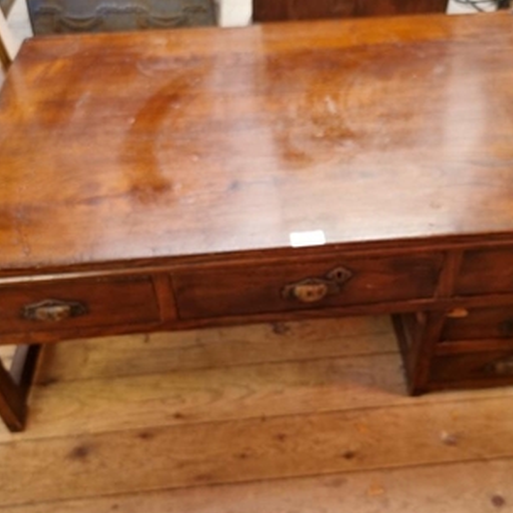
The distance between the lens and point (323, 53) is 131.4cm.
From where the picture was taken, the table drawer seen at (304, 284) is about 108.4cm away.
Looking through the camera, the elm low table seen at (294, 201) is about 106.6cm away.
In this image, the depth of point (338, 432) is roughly 130.6cm.
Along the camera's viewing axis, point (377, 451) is 128.0cm out.
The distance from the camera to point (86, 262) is 100.2cm.
